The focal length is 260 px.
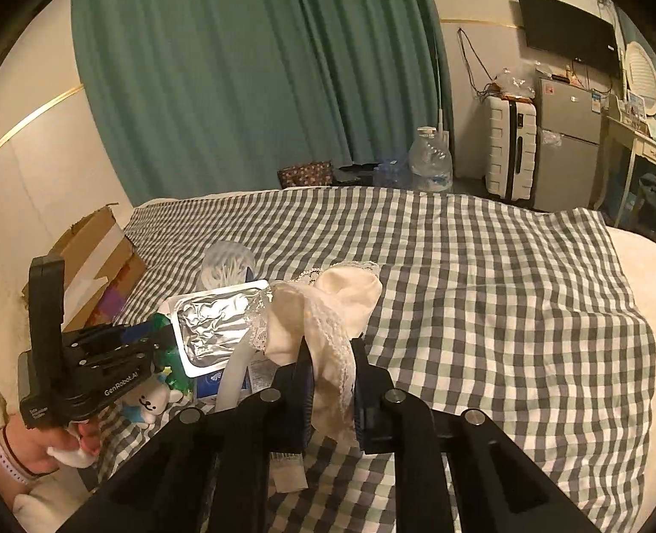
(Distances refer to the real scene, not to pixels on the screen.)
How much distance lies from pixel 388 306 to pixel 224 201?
0.38 metres

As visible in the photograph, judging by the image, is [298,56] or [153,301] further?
[298,56]

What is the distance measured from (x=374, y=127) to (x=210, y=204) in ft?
5.46

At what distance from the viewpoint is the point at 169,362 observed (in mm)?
196

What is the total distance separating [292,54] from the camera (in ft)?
4.29

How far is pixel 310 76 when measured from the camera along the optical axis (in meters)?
1.50

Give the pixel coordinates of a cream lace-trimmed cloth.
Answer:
[332, 306]

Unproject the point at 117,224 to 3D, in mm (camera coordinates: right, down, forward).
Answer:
(-357, -76, 336)

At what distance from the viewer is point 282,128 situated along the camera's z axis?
143.8cm

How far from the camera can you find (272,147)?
1398mm

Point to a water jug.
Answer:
[430,161]

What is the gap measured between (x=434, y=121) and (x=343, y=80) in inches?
28.17

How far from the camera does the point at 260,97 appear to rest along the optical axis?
3.980 ft

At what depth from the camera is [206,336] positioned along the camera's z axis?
0.19 metres

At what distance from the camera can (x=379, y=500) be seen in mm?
110

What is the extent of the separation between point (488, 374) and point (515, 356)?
3.0 centimetres

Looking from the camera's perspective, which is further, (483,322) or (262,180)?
(262,180)

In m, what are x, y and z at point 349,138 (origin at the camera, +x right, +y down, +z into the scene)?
(0.161, -0.991, 1.869)

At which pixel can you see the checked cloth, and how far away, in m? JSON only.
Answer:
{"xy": [481, 289], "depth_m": 0.198}

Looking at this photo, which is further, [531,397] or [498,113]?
[498,113]
